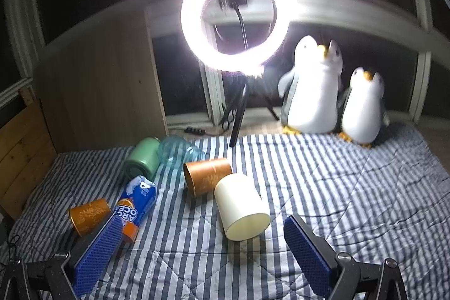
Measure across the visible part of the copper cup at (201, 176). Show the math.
Real size ~ 9.9 cm
Endpoints: (185, 181), (232, 169)
Size in pixels = sqrt((232 - 185)**2 + (181 - 169)**2) = 49 px
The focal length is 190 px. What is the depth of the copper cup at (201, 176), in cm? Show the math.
Distance from the camera = focal length * real size / size in pixels = 190 * 9.9 / 49 = 38.4 cm
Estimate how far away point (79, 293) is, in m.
0.054
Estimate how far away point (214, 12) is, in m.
0.414
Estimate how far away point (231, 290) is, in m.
0.246
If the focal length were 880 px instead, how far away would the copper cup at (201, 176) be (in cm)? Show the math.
Distance from the camera = focal length * real size / size in pixels = 880 * 9.9 / 49 = 177.8 cm
